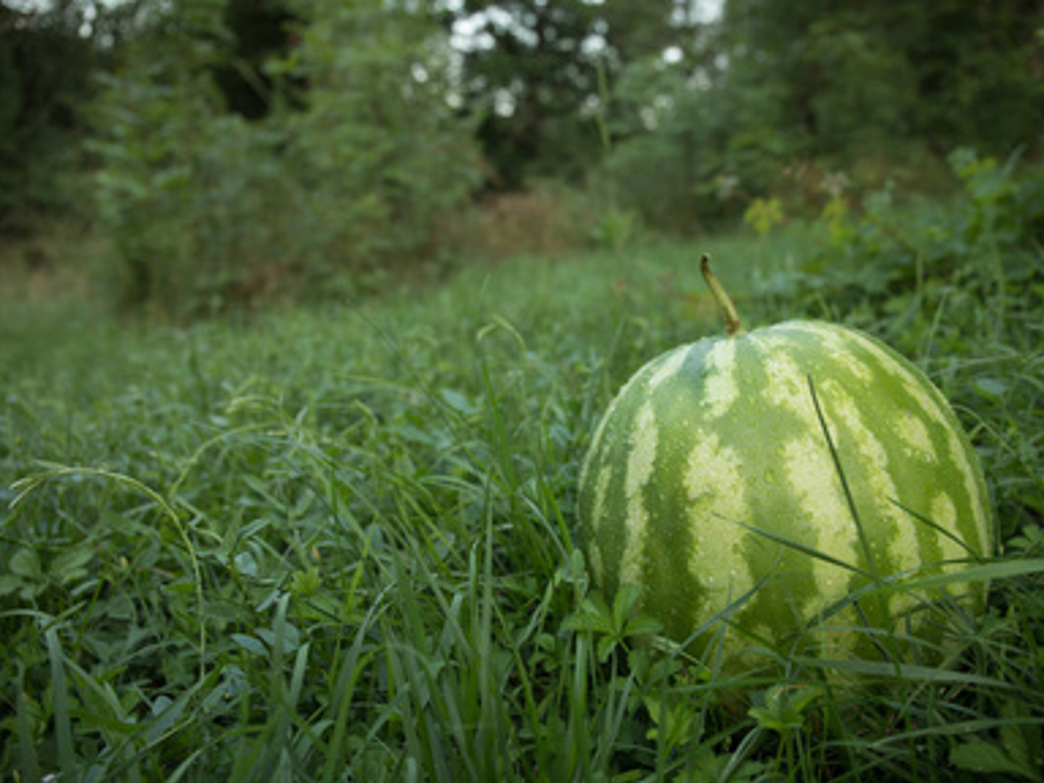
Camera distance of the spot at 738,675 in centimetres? 50.2 cm
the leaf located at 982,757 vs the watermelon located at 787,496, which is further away the watermelon
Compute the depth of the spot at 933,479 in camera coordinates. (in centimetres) 51.6 cm
